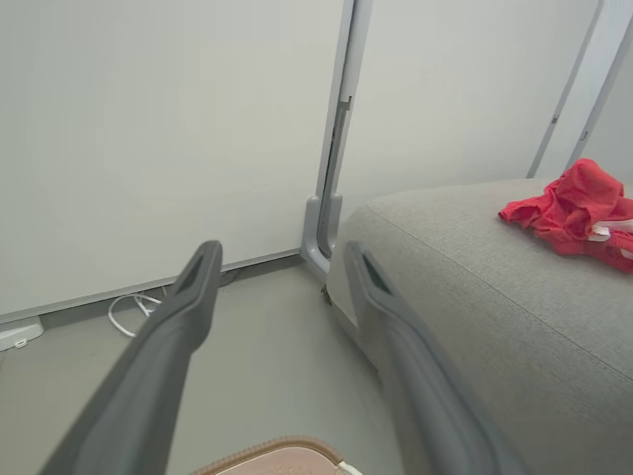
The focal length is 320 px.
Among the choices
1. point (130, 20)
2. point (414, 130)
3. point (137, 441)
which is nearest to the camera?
point (137, 441)

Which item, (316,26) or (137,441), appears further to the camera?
(316,26)

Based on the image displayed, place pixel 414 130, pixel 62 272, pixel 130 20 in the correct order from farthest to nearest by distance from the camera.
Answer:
pixel 414 130, pixel 62 272, pixel 130 20

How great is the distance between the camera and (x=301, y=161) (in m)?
0.81

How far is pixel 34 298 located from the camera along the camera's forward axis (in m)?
0.60

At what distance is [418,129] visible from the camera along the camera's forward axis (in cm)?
98.3

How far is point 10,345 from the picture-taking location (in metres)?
0.60

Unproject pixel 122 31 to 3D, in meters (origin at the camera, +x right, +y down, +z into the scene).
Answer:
(-0.319, -0.340, 0.488)

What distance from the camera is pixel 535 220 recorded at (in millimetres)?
486

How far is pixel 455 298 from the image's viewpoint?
454 millimetres

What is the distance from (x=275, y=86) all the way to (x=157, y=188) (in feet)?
1.09

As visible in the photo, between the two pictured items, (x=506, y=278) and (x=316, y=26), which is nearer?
(x=506, y=278)

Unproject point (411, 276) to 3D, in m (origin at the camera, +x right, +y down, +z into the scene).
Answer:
(0.148, 0.060, 0.516)

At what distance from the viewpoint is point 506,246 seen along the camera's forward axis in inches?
19.11

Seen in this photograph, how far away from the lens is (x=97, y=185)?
574mm

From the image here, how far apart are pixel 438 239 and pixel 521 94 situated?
3.310 ft

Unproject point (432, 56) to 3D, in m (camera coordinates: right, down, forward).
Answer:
(0.315, -0.493, 0.871)

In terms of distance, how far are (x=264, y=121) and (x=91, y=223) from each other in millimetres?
418

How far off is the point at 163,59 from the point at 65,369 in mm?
623

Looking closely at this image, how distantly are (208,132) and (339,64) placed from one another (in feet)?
1.14

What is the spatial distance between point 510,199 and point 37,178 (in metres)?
0.88

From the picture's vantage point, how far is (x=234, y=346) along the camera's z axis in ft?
2.31

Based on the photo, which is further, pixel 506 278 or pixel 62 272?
pixel 62 272
